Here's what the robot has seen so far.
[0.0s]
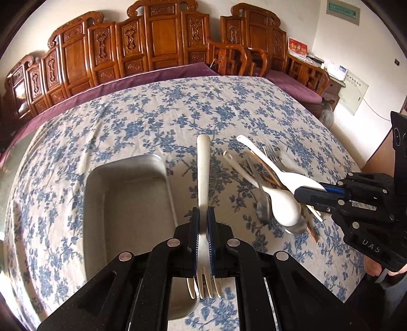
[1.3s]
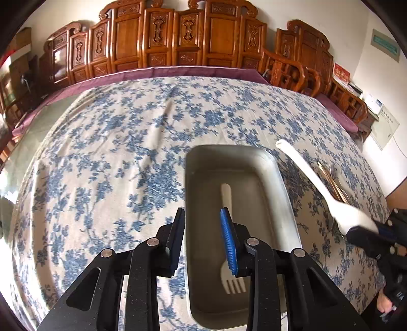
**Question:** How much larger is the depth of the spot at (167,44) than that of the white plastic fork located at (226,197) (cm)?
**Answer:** 60.0 centimetres

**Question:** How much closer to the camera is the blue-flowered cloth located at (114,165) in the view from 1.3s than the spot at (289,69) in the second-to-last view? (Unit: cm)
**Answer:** 87.7 centimetres

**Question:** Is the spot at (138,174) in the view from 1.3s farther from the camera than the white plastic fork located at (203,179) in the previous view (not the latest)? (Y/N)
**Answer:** Y

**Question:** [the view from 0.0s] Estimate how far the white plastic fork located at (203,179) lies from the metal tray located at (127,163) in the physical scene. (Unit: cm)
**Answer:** 13.9 centimetres

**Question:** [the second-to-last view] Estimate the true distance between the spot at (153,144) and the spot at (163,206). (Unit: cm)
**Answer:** 14.0 centimetres

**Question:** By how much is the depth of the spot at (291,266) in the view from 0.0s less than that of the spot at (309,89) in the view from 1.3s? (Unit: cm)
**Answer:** 61.6 centimetres

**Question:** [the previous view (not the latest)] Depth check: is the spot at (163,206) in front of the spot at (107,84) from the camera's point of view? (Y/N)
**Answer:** Y

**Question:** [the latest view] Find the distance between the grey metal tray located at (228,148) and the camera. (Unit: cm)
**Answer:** 21.0 centimetres

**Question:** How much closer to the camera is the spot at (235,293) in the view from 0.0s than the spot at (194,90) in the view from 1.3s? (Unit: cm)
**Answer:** 26.2 centimetres

